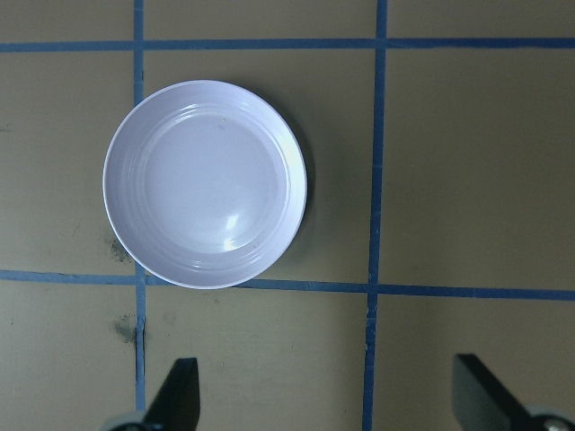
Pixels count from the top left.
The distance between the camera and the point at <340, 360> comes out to 0.427 meters.
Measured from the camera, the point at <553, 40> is 0.388 meters away.
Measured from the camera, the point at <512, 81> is 0.394 meters away.
